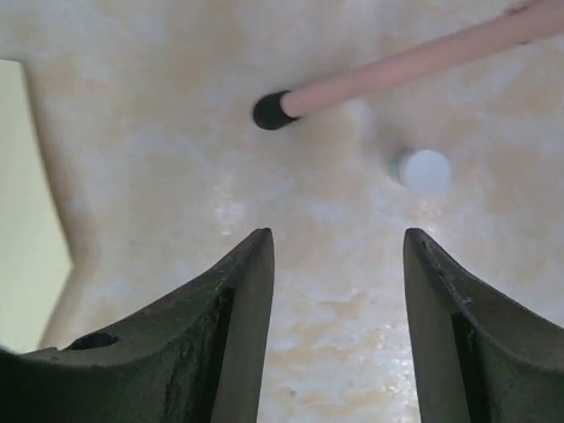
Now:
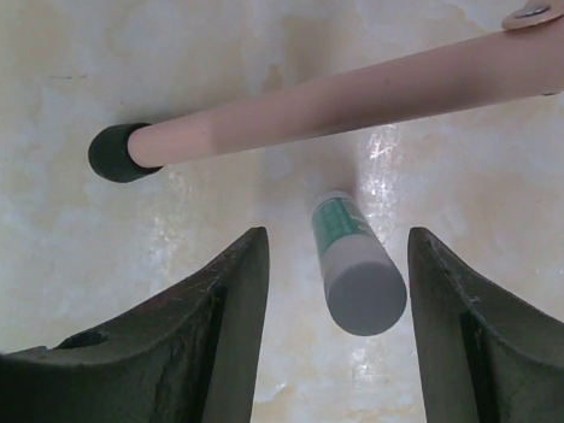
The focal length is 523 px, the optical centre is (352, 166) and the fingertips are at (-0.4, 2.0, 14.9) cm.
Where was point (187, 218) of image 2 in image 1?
[305, 161]
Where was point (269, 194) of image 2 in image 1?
[359, 149]
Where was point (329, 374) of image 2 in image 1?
[391, 285]
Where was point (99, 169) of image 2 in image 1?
[257, 120]
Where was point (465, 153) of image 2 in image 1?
[495, 132]
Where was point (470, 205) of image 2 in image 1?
[497, 169]
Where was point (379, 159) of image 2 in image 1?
[435, 131]
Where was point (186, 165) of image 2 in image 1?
[309, 122]
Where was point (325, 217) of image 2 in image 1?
[395, 169]
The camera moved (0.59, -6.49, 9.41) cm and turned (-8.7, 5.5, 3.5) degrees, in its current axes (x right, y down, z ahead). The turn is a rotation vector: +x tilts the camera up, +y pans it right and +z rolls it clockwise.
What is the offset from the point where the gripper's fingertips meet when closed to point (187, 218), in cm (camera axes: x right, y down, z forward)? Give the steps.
In image 1: (305, 161)
Lens distortion: small
Without the rotation = (305, 161) rotated by (8.7, -5.5, -3.5) degrees = (250, 85)
Parallax in y = 85 - 218 = -133 px
Pixels from centre = 85 - 166 = -81 px
Depth = (focal length * move down - pixels from centre * move ahead) / parallax = (523 * (-6.49) - (-81) * 9.41) / (-133) = (-3394.27 - (-762.21)) / (-133) = -2632.06 / (-133) = 19.8 cm
Right of the camera = (x - centre x) * depth / focal length = (187 - 352) * 19.8 / 523 = -6.2 cm
Down from the camera = (y - centre y) * depth / focal length = (218 - 166) * 19.8 / 523 = 2.0 cm
From the fingertips = (right, down, depth) - fingertips = (-6.2, 2.0, 19.8) - (-0.4, 2.0, 14.9) = (-5.8, 0.0, 4.9) cm
Would closing now pinch that exact spot? no
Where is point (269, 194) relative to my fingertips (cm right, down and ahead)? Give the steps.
In image 1: (359, 149)
Lens distortion: small
Without the rotation = (359, 149) rotated by (8.7, -5.5, -3.5) degrees = (305, 69)
Parallax in y = 69 - 194 = -125 px
Pixels from centre = 69 - 166 = -97 px
Depth = (focal length * move down - pixels from centre * move ahead) / parallax = (523 * (-6.49) - (-97) * 9.41) / (-125) = (-3394.27 - (-912.77)) / (-125) = -2481.5 / (-125) = 19.9 cm
Right of the camera = (x - centre x) * depth / focal length = (269 - 352) * 19.9 / 523 = -3.2 cm
Down from the camera = (y - centre y) * depth / focal length = (194 - 166) * 19.9 / 523 = 1.1 cm
From the fingertips = (right, down, depth) - fingertips = (-3.2, 1.1, 19.9) - (-0.4, 2.0, 14.9) = (-2.8, -0.9, 5.0) cm
Would closing now pinch that exact spot? no
